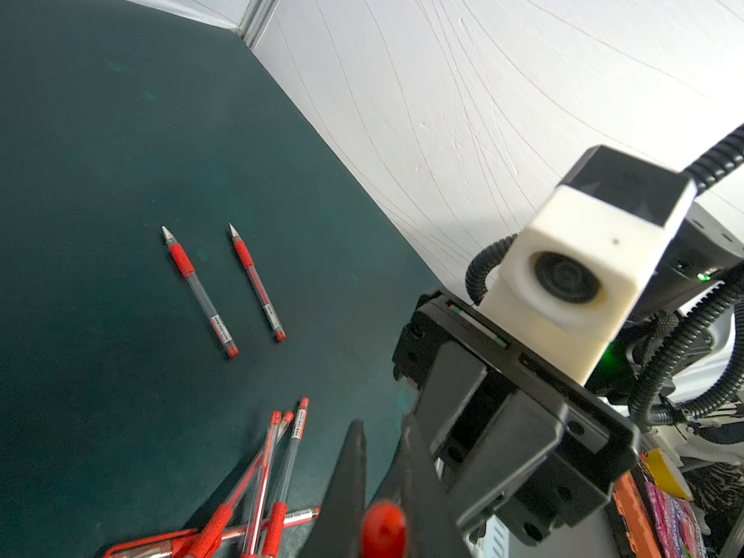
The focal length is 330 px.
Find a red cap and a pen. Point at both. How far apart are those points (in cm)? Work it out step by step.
Red cap: at (385, 522), depth ≈ 6.5 cm
Pen: at (178, 252), depth ≈ 30.6 cm
Gap in the image plane ≈ 19.6 cm
Depth gap = 30.6 - 6.5 = 24.1 cm
Distance = √(gap in the image plane² + depth gap²) = √(19.6² + 24.1²) = 31.1 cm
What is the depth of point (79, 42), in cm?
37.4
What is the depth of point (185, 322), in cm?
28.5
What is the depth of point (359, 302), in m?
0.462
